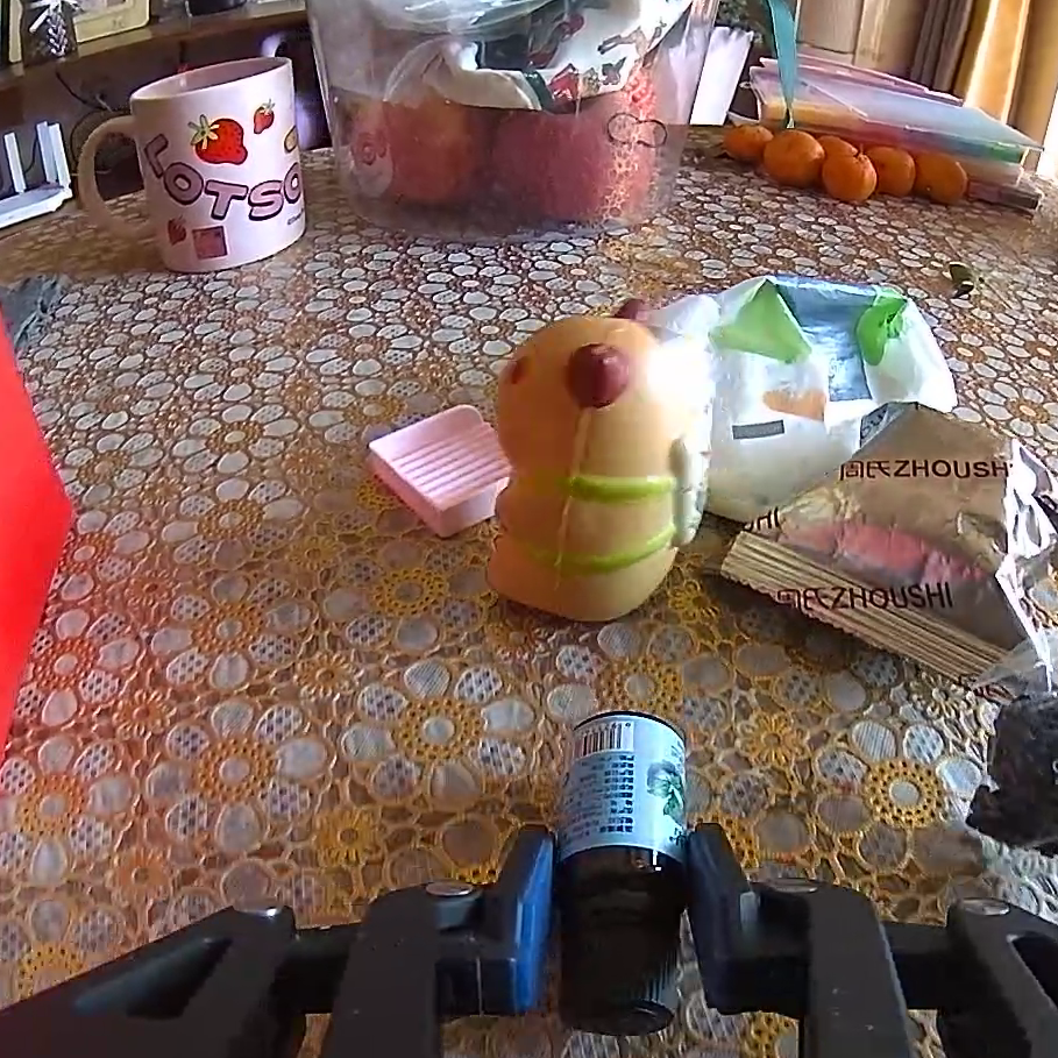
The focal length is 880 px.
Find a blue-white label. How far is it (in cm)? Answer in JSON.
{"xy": [622, 829], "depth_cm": 13.5}
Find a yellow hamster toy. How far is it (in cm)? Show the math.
Pixel: (594, 469)
Edges: (506, 460), (704, 469)
Size in pixels = sqrt((704 - 506)^2 + (469 - 460)^2) = 198 px
Physical size: about 4.5 cm
Depth = focal length * physical size / size in pixels = 880 * 4.5 / 198 = 20.0 cm
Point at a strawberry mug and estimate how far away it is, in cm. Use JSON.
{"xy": [221, 167], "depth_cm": 32.3}
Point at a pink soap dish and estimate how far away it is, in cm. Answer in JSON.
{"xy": [442, 462], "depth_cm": 24.7}
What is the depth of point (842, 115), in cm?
47.3
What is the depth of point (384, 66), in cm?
33.0
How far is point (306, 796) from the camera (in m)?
0.18
